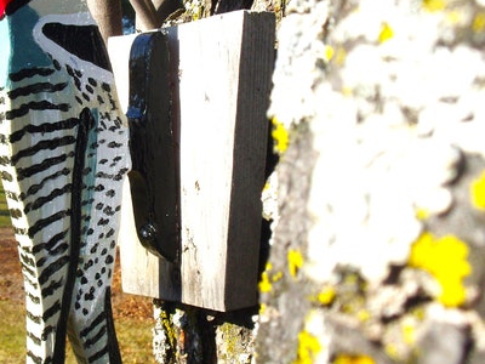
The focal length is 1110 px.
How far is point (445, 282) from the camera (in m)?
0.33
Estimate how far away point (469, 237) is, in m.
0.33
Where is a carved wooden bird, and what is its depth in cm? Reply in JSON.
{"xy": [57, 147], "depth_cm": 55.2}
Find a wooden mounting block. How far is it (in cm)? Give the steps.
Position in the image: (201, 157)
Opposite edges: (194, 305), (211, 18)
Size in the image = sqrt((211 - 194)^2 + (305 - 18)^2) = 288 px
True size ≈ 14.7 cm
Depth = focal length * true size / size in the image = 1110 * 14.7 / 288 = 56.7 cm
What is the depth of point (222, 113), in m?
0.56
